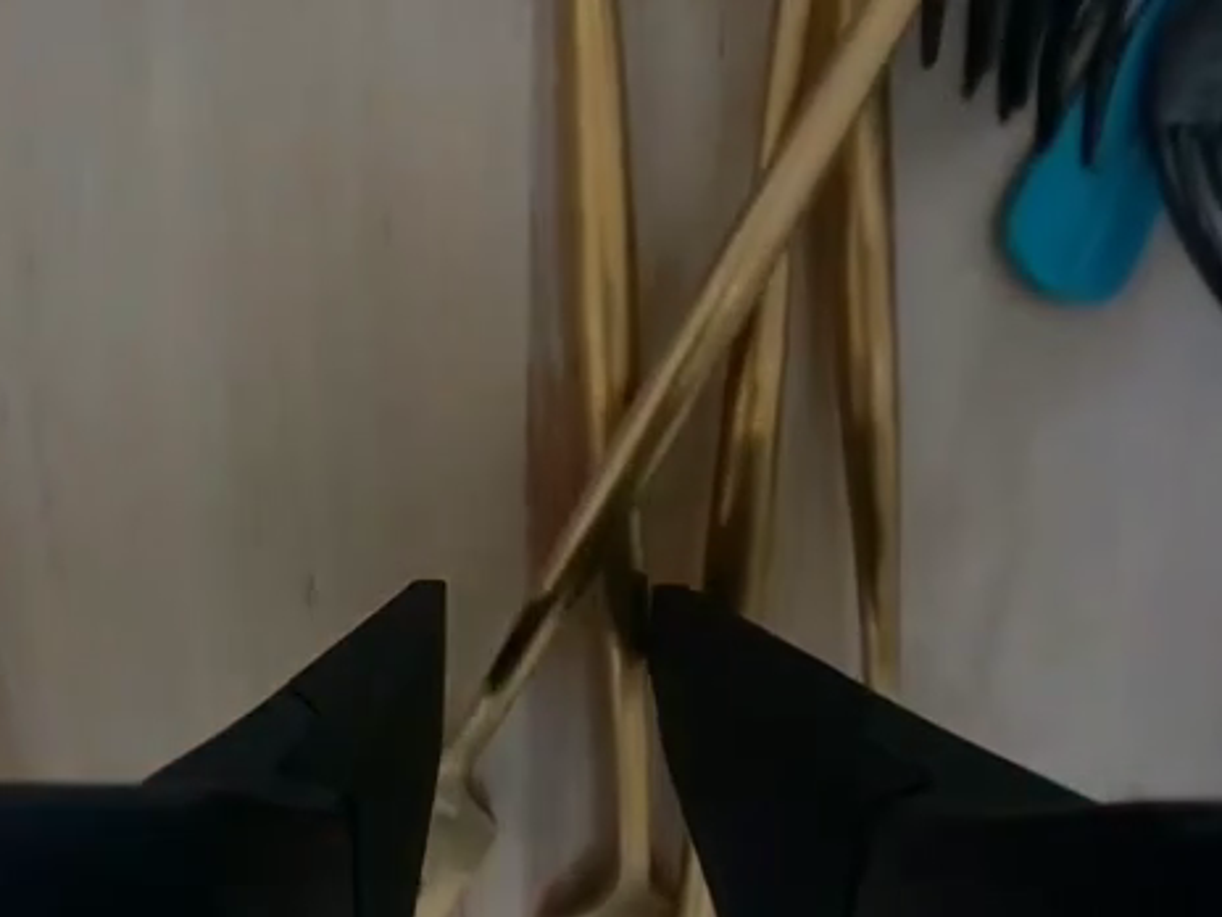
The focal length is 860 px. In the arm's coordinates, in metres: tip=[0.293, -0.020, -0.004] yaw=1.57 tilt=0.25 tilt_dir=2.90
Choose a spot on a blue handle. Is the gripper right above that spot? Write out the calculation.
Blue handle: pixel (1083, 196)
Where the gripper would land: (556, 618)
Error right in the image ≈ 0.069 m
Error up in the image ≈ 0.056 m
Image right, in the arm's axes = (cos(yaw), sin(yaw)) = (cos(1.57), sin(1.57)) = (0.001, 1.000)
Image up, in the arm's axes = (-sin(yaw), cos(yaw)) = (-1.000, 0.001)
Move = error right × image right + error up × image up = 0.069 × (0.001, 1.000) + 0.056 × (-1.000, 0.001) = (-0.056, 0.069) m
Target = tip + move = (0.293, -0.020) + (-0.056, 0.069) = (0.237, 0.049) m
Length of the move = √((-0.056)² + 0.069²) = 0.089 m
Lined up (within 0.02 m)? 0.089 ≥ 0.02, so no
